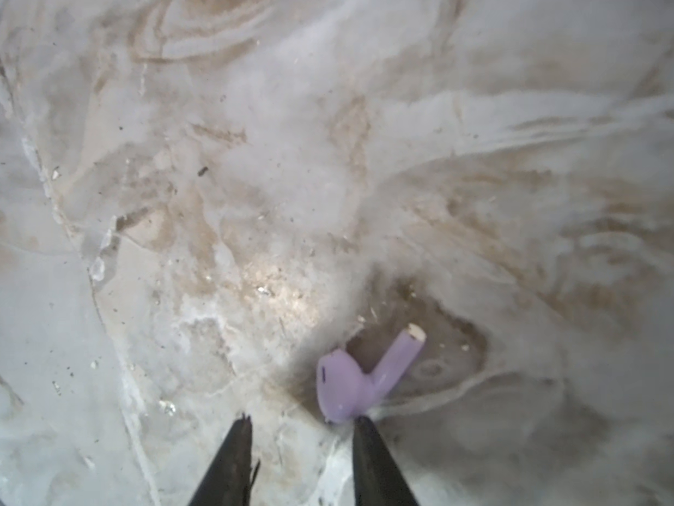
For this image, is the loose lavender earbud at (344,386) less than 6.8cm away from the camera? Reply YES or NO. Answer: NO
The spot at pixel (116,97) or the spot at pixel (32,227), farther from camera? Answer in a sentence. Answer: The spot at pixel (32,227) is deeper.
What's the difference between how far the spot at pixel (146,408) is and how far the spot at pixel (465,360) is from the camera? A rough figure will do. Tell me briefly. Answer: About 3cm.
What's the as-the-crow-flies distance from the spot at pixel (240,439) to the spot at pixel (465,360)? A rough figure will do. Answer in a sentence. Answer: I get 6cm.
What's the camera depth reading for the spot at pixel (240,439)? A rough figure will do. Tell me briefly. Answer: Approximately 8cm.
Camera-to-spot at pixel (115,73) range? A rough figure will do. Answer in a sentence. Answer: I'd say 11cm.
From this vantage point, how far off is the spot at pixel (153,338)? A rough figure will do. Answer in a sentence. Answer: The depth is 12cm.
